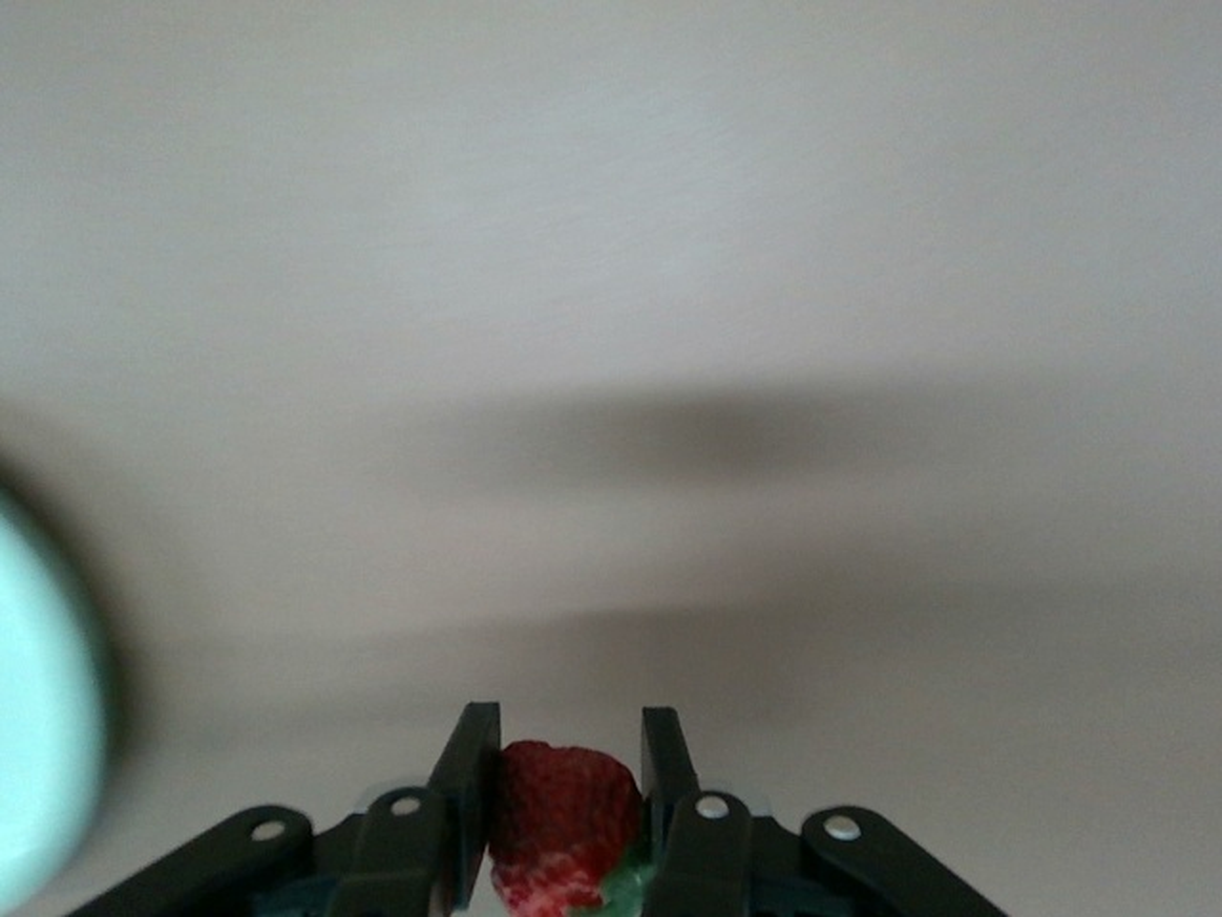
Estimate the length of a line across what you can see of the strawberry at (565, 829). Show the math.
True size ≈ 2.8 cm
Edge pixels: (491, 829), (638, 829)
Size in the image = 638 − 491 = 147 px
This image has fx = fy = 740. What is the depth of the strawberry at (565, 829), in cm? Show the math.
Distance from the camera = focal length × true size / size in the image = 740 × 2.8 / 147 = 14.1 cm
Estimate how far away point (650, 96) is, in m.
0.21
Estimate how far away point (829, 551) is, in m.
0.23
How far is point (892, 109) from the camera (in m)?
0.20
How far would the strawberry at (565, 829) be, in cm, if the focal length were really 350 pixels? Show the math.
Distance from the camera = focal length × true size / size in the image = 350 × 2.8 / 147 = 6.7 cm
